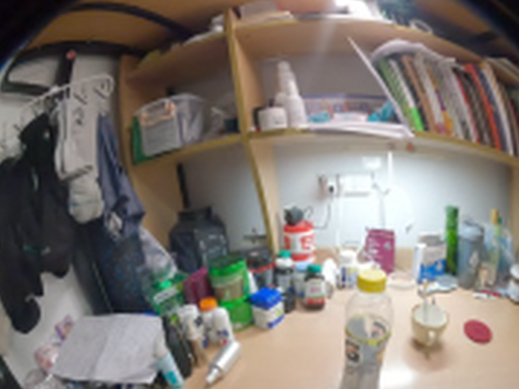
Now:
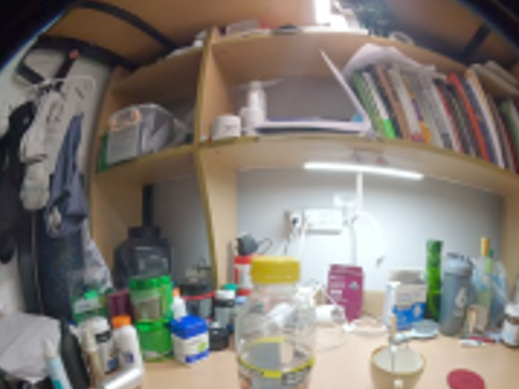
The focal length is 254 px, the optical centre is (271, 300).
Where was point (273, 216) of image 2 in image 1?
[309, 181]
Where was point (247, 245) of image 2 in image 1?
[295, 216]
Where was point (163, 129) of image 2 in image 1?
[199, 115]
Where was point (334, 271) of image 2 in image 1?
[371, 234]
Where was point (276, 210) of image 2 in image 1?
[311, 176]
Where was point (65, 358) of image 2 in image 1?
[174, 351]
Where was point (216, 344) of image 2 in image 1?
[287, 308]
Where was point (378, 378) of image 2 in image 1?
[417, 329]
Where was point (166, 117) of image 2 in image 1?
[199, 103]
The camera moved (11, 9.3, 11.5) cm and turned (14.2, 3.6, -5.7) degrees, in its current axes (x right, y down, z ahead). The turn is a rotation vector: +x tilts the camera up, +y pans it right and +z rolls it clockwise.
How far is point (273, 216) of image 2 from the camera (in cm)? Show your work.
Same point in image 1: (309, 181)
Lens distortion: too large to triangulate
Depth by eye ≈ 87.8 cm
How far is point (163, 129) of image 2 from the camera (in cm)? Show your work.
Same point in image 1: (199, 115)
Lens distortion: too large to triangulate
Depth by eye ≈ 55.2 cm
